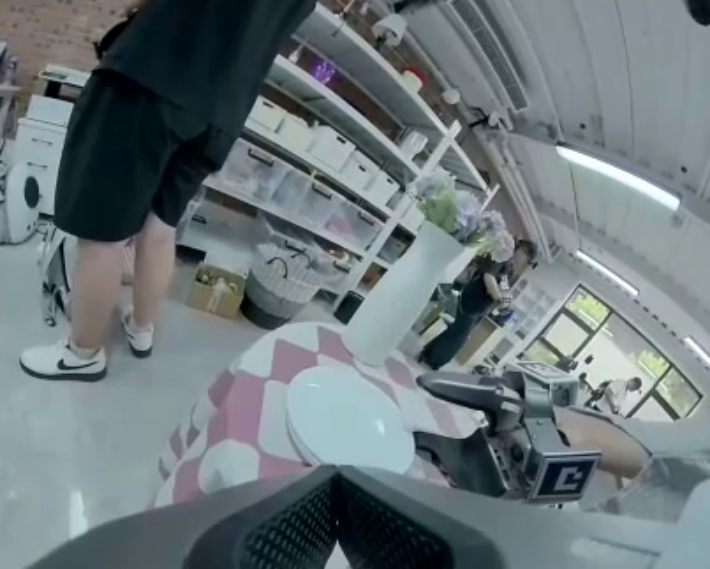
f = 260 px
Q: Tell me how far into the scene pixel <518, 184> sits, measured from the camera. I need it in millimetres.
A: Approx. 3442 mm.
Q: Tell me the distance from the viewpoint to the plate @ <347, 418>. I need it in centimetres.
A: Approx. 26.3 cm.
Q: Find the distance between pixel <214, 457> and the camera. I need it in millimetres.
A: Approx. 171 mm.
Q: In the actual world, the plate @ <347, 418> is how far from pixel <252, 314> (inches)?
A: Approx. 52.5 in.
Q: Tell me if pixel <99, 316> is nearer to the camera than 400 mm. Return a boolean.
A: False
